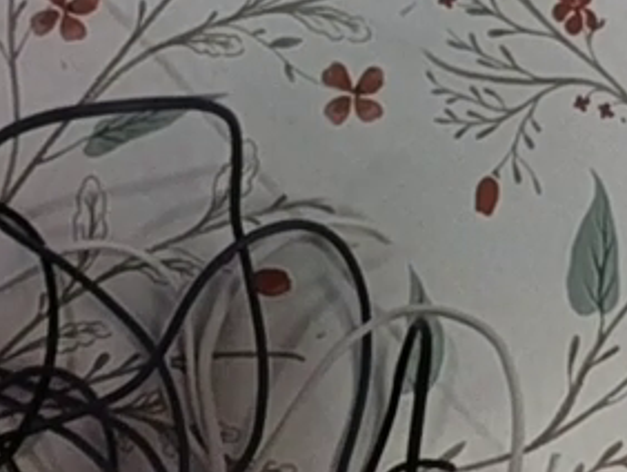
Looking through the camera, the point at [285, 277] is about 152 mm away.
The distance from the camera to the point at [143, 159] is 148 mm.
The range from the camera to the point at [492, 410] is 159 mm.
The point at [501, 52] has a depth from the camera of 160 mm.
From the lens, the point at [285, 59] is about 152 mm away.
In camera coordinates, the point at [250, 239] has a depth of 150 mm.
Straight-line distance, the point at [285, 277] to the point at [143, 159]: 37 mm.
